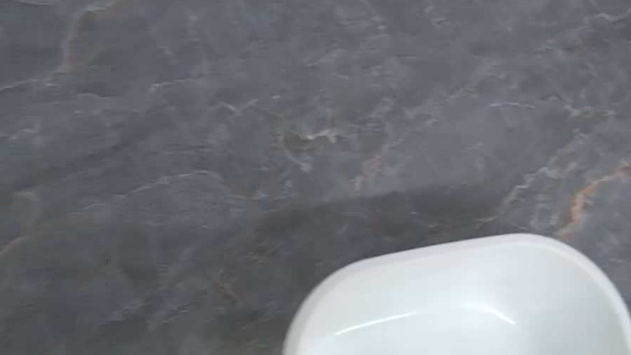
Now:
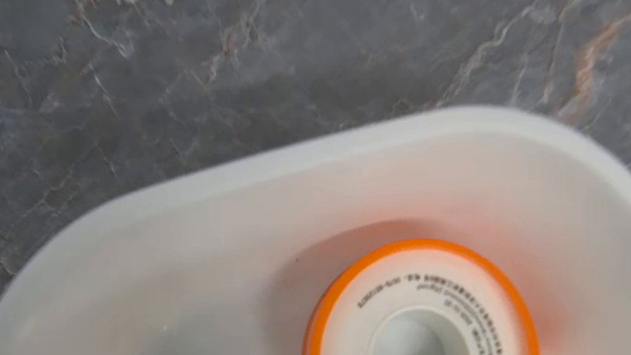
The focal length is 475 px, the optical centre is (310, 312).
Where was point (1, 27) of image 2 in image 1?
[232, 145]
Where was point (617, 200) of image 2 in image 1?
[597, 287]
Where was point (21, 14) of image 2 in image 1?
[245, 139]
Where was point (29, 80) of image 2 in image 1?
[247, 179]
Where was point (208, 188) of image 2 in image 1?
[401, 261]
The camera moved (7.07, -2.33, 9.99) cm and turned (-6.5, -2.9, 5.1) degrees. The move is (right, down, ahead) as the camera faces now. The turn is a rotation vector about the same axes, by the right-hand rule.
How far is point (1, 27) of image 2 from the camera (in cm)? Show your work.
In image 1: (232, 145)
Lens distortion: small, but non-square pixels can throw off triangulation
Estimated depth ≈ 17.2 cm
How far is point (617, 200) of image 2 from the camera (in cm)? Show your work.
In image 1: (597, 287)
Lens distortion: small, but non-square pixels can throw off triangulation
Estimated depth ≈ 11.1 cm
